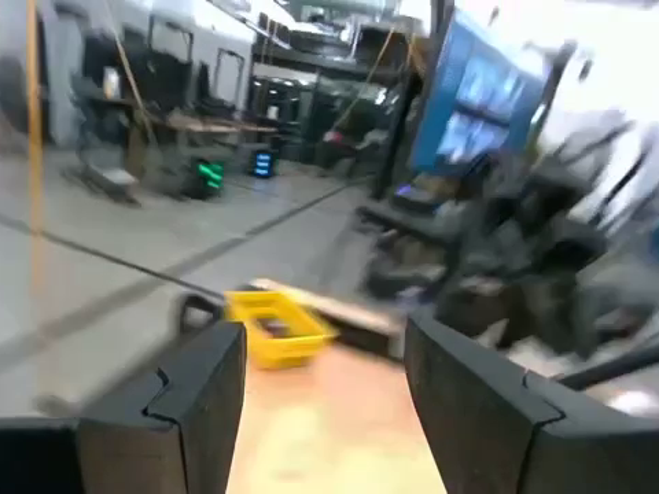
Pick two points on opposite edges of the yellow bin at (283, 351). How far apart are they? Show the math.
True span ≈ 16.7 cm
Opposite edges: (228, 292), (309, 359)
Apparent span = √((309 - 228)² + (359 - 292)²) = 105 px
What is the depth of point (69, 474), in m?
0.036
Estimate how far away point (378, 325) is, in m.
0.821
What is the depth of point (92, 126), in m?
4.637
